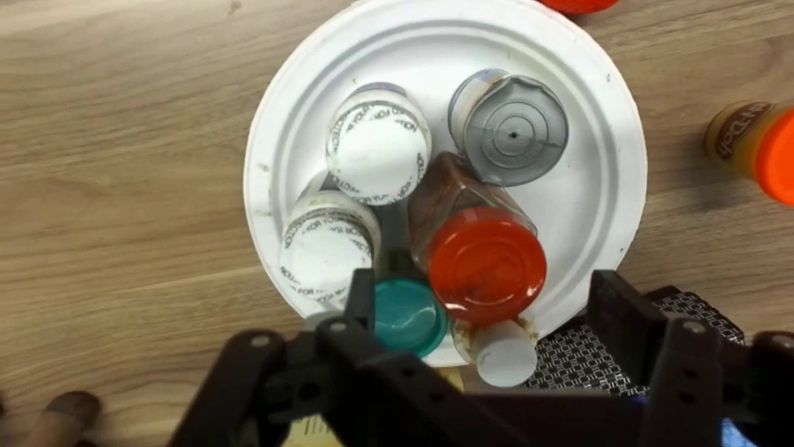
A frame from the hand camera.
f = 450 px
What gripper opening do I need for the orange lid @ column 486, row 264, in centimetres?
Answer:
About 4.3 centimetres.
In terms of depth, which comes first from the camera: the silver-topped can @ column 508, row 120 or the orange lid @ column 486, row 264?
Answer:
The orange lid.
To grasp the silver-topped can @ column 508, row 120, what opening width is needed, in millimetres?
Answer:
About 45 millimetres.
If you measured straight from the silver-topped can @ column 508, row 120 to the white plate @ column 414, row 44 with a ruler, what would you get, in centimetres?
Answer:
About 7.3 centimetres.
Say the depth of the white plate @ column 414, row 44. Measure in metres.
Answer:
About 0.230 metres.
